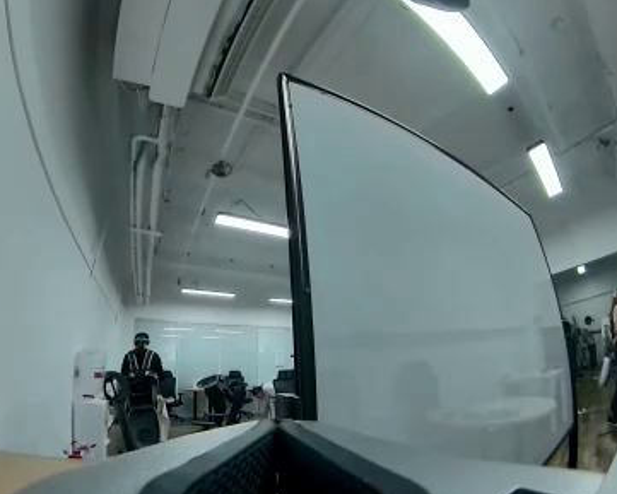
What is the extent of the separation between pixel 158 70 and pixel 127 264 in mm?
3410

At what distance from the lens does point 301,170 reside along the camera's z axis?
1.246 ft

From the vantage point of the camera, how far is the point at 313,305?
0.291m

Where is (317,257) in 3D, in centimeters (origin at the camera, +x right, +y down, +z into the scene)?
(1.1, 1.2, 32.3)

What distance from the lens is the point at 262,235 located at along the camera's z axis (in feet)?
14.202

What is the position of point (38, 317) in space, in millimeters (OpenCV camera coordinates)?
(-1530, 334, 975)

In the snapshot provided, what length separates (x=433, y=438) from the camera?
292mm

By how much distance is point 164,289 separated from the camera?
13.376ft

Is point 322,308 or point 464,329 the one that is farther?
point 464,329

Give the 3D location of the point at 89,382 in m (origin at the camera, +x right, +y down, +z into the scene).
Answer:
(-1.951, 1.149, 1.615)

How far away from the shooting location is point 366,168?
461 millimetres

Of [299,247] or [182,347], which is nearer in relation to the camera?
[299,247]

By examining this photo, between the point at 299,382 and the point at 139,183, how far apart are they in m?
2.393

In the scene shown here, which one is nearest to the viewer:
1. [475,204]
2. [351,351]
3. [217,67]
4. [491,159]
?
[351,351]

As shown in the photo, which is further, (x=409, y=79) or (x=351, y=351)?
(x=409, y=79)

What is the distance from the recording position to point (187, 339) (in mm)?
3795

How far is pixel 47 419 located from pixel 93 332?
141.6 centimetres

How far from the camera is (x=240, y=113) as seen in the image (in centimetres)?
182.2

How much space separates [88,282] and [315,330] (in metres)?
2.723

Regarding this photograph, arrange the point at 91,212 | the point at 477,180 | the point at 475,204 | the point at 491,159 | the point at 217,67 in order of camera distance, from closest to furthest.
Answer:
the point at 475,204
the point at 477,180
the point at 217,67
the point at 91,212
the point at 491,159

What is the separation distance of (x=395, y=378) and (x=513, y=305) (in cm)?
50.3

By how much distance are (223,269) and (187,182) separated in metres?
2.019

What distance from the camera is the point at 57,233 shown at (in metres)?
1.220
